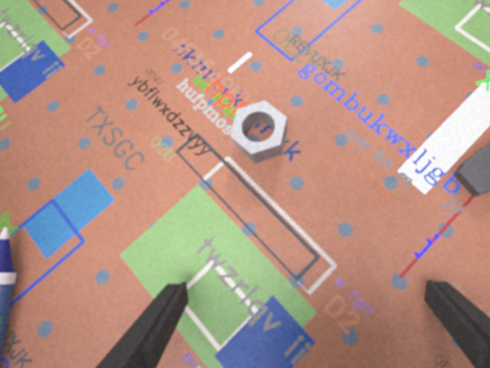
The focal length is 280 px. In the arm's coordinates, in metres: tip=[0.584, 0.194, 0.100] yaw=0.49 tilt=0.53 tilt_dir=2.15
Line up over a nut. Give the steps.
Nut: pixel (255, 119)
Spot straight below the gripper: (306, 289)
Gap right in the image ≈ -0.025 m
Gap up in the image ≈ 0.086 m
Image right, in the arm's axes = (cos(yaw), sin(yaw)) = (cos(0.49), sin(0.49)) = (0.882, 0.471)
Image up, in the arm's axes = (-sin(yaw), cos(yaw)) = (-0.471, 0.882)
Move = gap right * image right + gap up * image up = -0.025 * (0.882, 0.471) + 0.086 * (-0.471, 0.882) = (-0.063, 0.064) m
New position = tip + move = (0.584, 0.194) + (-0.063, 0.064) = (0.521, 0.258) m
Length of the move = sqrt((-0.063)^2 + 0.064^2) = 0.090 m
Lined up to begin with (within 0.02 m)? 0.090 >= 0.02, so no
